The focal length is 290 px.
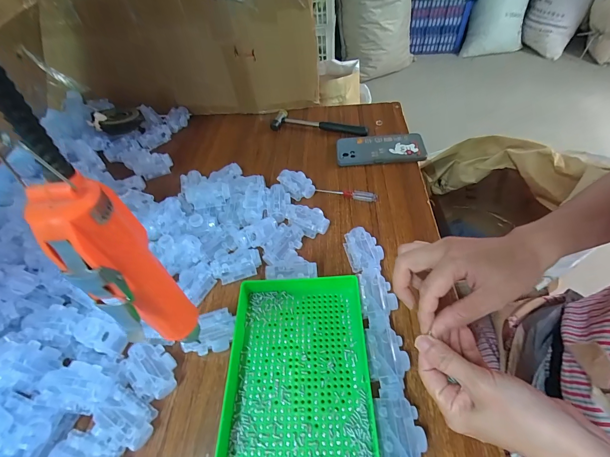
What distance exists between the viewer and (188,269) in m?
0.411

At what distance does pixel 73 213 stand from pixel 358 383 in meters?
0.293

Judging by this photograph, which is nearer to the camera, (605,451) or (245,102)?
(605,451)

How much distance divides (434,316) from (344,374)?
12.0 centimetres

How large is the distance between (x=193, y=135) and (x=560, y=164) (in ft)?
2.429

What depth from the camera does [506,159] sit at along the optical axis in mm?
607

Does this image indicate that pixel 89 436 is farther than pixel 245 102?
No

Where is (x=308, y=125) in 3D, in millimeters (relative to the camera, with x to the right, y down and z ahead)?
(8, -218, 622)

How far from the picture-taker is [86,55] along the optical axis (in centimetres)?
57.4

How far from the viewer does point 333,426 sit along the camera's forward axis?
0.288 meters

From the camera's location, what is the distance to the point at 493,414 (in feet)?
0.698

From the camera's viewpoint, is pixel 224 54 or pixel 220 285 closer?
pixel 220 285

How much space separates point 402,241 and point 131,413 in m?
0.386

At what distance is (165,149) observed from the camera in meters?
0.631

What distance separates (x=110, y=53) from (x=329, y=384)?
70.0 centimetres

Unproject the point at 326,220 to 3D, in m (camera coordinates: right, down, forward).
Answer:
(0.032, -0.012, 0.443)

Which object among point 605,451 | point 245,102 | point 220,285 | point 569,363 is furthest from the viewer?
point 245,102

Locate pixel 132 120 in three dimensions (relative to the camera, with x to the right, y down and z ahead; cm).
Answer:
(-34.6, -21.6, 58.9)

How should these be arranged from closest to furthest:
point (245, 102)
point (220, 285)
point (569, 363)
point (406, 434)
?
point (406, 434)
point (569, 363)
point (220, 285)
point (245, 102)

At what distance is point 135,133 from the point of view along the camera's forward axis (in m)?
0.621

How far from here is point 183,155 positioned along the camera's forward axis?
641 mm

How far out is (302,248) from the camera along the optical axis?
43.7 centimetres

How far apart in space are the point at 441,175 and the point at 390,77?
1710mm
